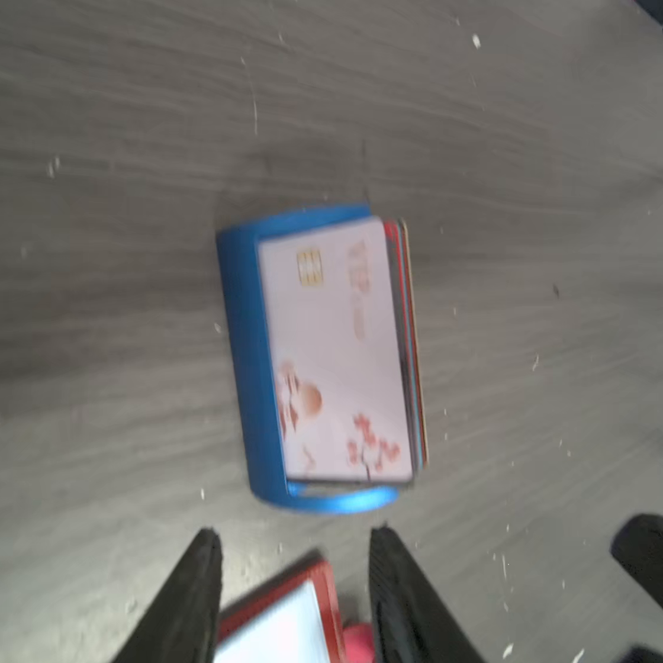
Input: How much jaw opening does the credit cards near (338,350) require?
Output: about 0.053m
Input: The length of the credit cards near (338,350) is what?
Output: about 0.088m
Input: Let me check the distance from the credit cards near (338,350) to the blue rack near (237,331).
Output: about 0.043m
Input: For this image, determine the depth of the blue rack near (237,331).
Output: about 0.161m
